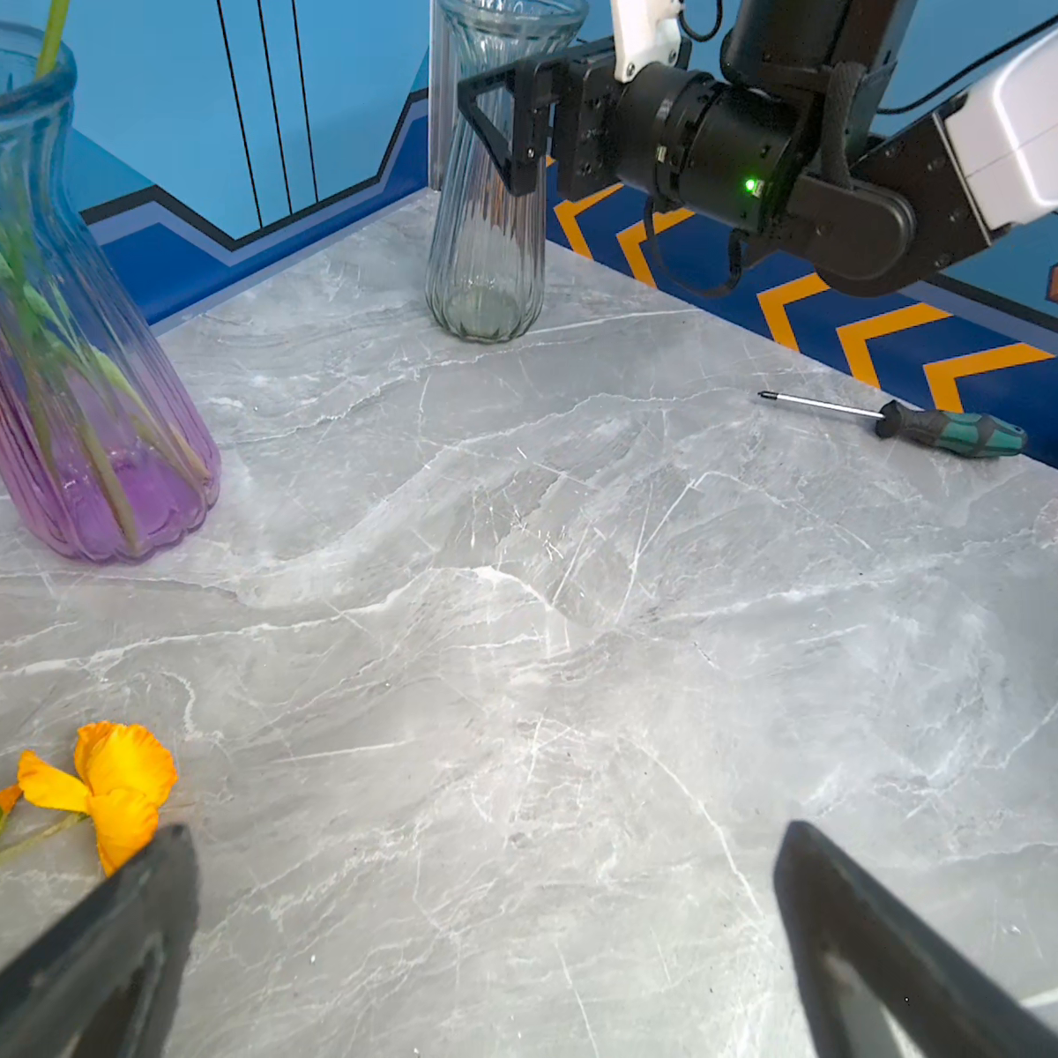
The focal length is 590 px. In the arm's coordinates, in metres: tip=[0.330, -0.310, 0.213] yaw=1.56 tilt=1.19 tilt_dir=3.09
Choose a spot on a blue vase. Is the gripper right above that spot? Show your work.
Blue vase: pixel (108, 460)
Spot straight below the gripper: (438, 994)
Error right in the image ≈ -0.183 m
Error up in the image ≈ 0.203 m
Image right, in the arm's axes = (cos(yaw), sin(yaw)) = (cos(1.56), sin(1.56)) = (0.011, 1.000)
Image up, in the arm's axes = (-sin(yaw), cos(yaw)) = (-1.000, 0.011)
Move = error right × image right + error up × image up = -0.183 × (0.011, 1.000) + 0.203 × (-1.000, 0.011) = (-0.205, -0.181) m
Goal = tip + move = (0.330, -0.310) + (-0.205, -0.181) = (0.125, -0.491) m
Distance to move = √((-0.205)² + (-0.181)²) = 0.273 m
Lined up (within 0.02 m)? 0.273 ≥ 0.02, so no
